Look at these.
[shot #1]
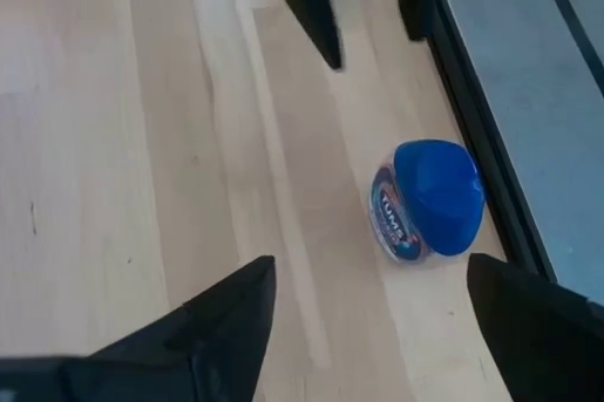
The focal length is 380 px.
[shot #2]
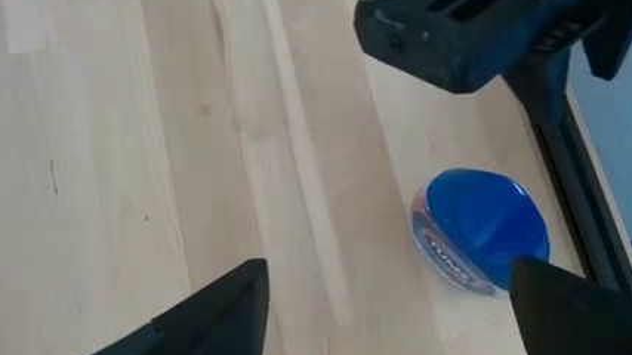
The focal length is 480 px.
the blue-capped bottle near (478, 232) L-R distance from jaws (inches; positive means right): 2
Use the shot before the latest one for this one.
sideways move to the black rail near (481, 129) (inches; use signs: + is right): 4
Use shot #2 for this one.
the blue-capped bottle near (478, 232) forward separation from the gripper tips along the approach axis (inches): 4
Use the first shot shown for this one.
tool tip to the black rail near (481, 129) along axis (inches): 9
